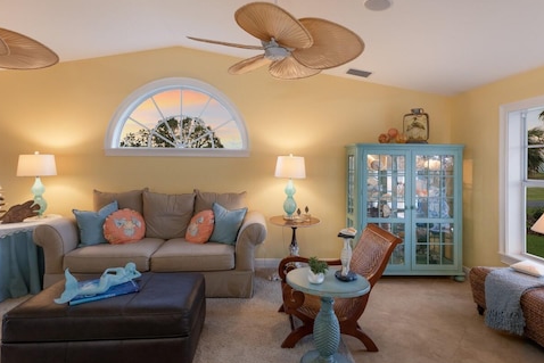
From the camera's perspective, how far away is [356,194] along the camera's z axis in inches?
152

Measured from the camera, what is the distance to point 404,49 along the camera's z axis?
3052mm

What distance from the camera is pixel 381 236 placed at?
8.48 feet

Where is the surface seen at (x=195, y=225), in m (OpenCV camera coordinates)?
(-0.83, 0.47, 3.57)

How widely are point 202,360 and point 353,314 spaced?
3.55ft

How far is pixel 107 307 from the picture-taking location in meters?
2.06

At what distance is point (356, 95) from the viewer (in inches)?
167

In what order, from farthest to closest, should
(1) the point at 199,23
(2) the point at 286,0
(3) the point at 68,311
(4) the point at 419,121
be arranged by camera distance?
(4) the point at 419,121 → (1) the point at 199,23 → (2) the point at 286,0 → (3) the point at 68,311

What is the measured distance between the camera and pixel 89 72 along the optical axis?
13.1ft

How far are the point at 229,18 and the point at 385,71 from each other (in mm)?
1849

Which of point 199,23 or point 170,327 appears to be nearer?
point 170,327

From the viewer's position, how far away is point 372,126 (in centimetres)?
426

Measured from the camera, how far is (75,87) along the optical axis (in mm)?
3995

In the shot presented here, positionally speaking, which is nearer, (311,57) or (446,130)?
(311,57)

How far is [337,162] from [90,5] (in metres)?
3.14

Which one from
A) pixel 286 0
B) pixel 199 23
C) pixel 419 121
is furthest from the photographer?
pixel 419 121

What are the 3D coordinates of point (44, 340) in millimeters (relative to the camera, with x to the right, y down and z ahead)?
(-1364, 951, 1998)

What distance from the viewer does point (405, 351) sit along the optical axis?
243 centimetres

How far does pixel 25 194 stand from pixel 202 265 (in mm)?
2583

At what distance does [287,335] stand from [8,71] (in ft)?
14.4

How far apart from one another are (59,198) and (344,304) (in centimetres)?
358

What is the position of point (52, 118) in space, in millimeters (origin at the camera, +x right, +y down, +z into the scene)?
(-2725, -783, 3984)
